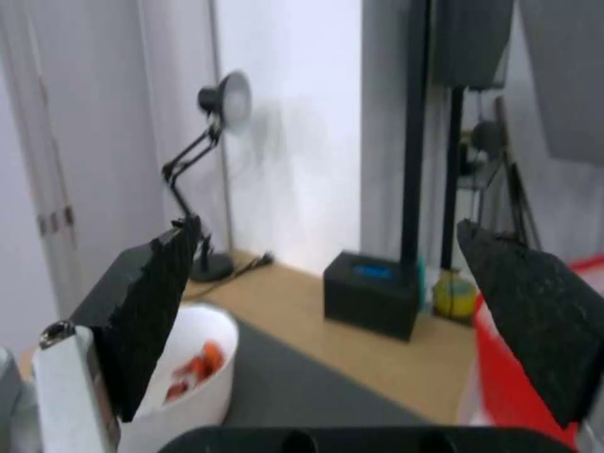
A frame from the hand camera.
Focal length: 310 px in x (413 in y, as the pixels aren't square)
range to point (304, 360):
25.0 in.
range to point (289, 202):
38.2 in.
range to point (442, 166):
52.9 in.
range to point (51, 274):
35.9 in.
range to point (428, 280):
46.4 in.
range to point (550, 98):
58.9 in.
